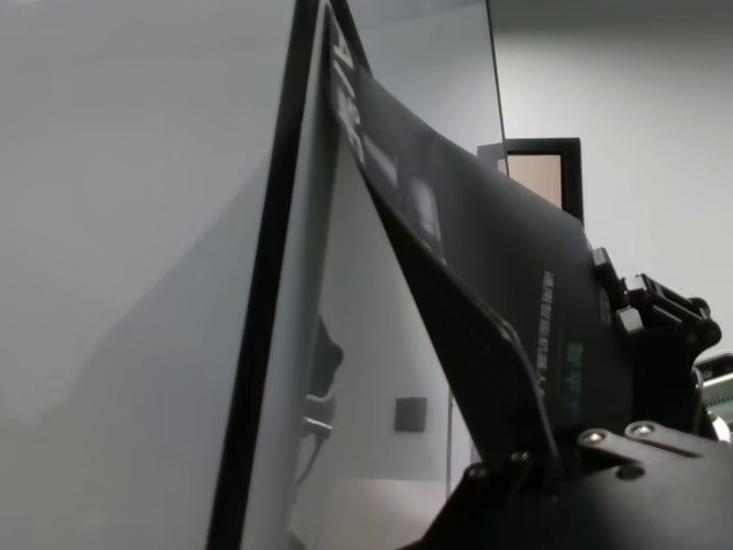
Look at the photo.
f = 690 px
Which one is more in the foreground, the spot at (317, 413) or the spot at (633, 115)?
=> The spot at (317, 413).
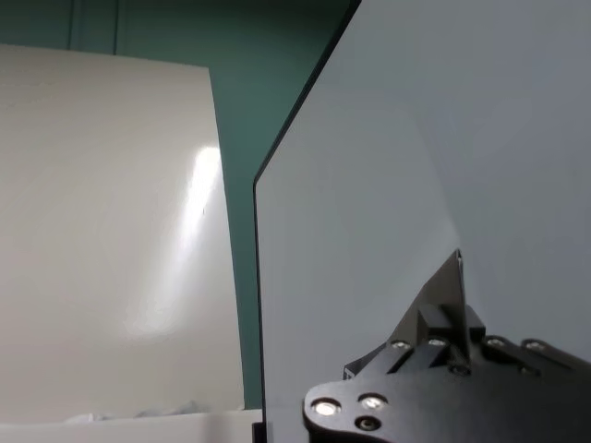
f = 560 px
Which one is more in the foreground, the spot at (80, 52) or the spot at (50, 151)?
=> The spot at (50, 151).
